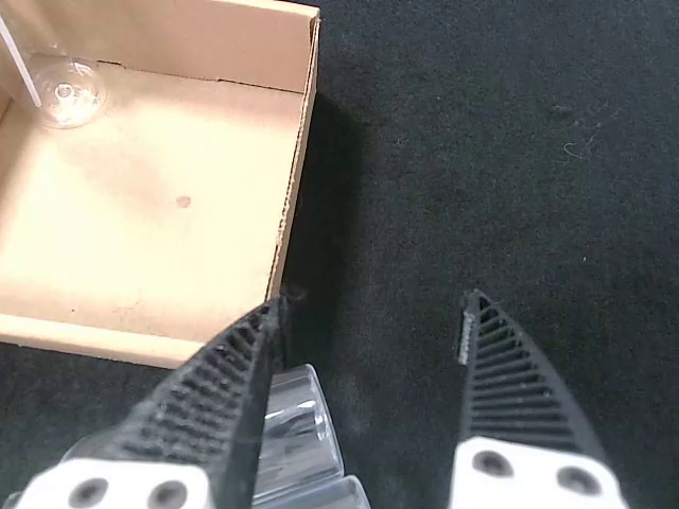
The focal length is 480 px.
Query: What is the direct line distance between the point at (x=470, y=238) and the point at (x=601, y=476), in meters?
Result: 0.159 meters
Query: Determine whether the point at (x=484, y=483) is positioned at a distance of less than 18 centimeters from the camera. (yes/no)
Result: yes
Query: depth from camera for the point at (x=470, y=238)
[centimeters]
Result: 22.7 centimeters
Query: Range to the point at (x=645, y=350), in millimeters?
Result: 210 millimeters
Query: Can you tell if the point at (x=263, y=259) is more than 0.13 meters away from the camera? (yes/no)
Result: yes
